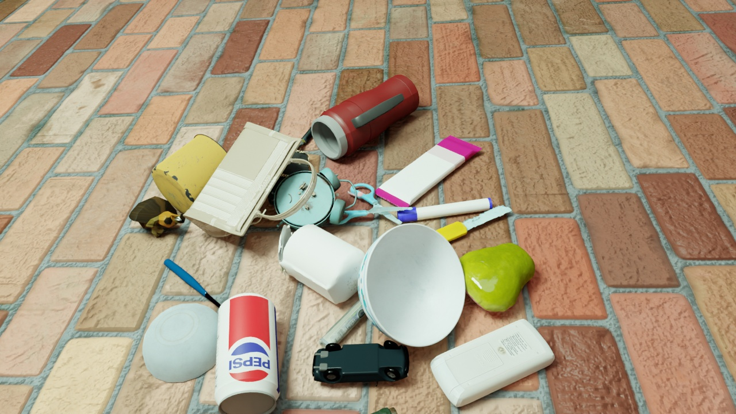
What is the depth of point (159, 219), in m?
0.773
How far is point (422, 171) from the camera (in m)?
0.859
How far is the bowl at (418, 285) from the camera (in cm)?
65.0
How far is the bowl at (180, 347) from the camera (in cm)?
65.6
